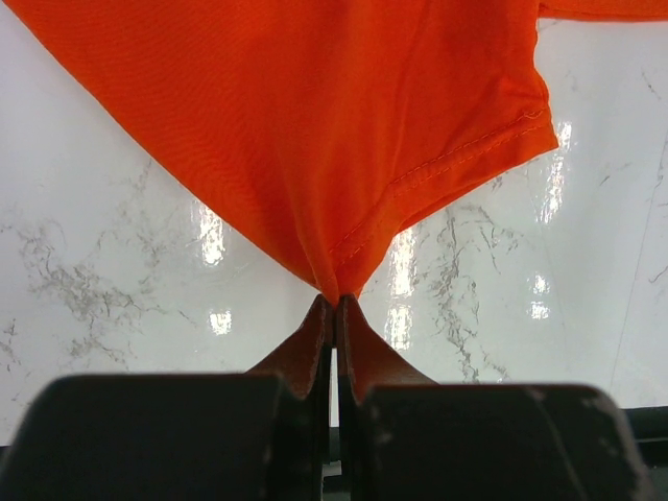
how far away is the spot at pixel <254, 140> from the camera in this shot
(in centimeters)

16.1

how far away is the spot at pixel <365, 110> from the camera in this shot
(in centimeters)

16.1

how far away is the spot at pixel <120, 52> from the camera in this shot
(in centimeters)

14.8

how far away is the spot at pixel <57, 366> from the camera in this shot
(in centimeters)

18.1

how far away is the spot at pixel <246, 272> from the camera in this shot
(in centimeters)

18.0

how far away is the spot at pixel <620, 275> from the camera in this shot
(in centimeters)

20.1

